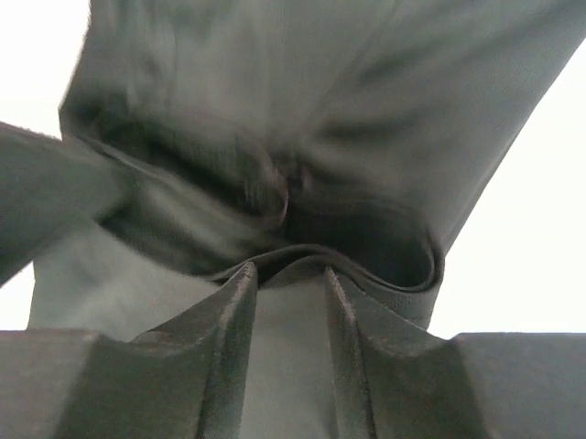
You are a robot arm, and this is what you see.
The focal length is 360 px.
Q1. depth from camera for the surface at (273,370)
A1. 8.2 inches

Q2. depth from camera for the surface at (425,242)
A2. 6.2 inches

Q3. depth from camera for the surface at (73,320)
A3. 9.4 inches

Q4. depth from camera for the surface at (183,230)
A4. 7.3 inches

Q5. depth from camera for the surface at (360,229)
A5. 6.3 inches

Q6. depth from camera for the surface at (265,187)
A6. 6.6 inches

